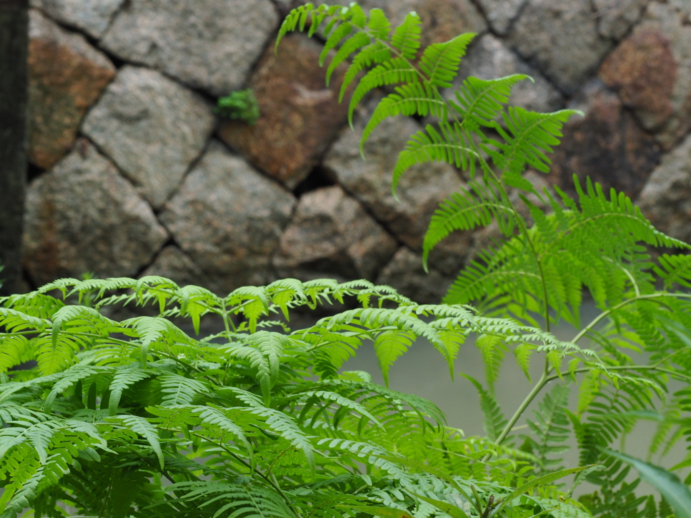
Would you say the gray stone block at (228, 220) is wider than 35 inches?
no

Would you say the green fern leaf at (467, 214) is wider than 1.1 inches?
yes

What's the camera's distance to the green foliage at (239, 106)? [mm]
2020 millimetres

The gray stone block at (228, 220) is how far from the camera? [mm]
2051 millimetres

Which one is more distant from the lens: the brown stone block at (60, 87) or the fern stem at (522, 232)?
the brown stone block

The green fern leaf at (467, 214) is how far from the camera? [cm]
85.0 centimetres

